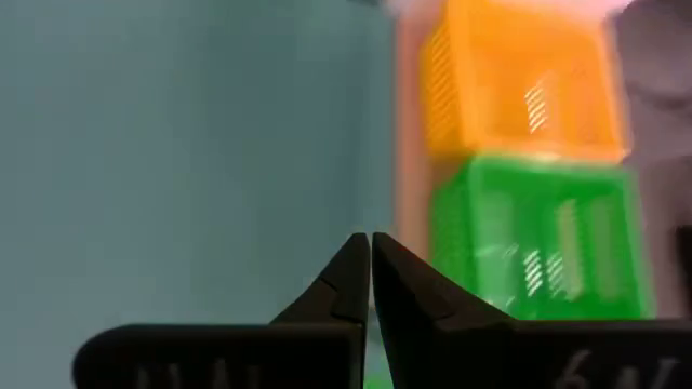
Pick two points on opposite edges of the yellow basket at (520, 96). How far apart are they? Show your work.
True span ≈ 15.6 cm
Edge pixels: (421, 79), (614, 81)
Apparent span = √((614 − 421)² + (81 − 79)²) = 193 px
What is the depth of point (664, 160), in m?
2.049
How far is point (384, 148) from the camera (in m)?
0.432
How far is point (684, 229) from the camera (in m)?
1.964
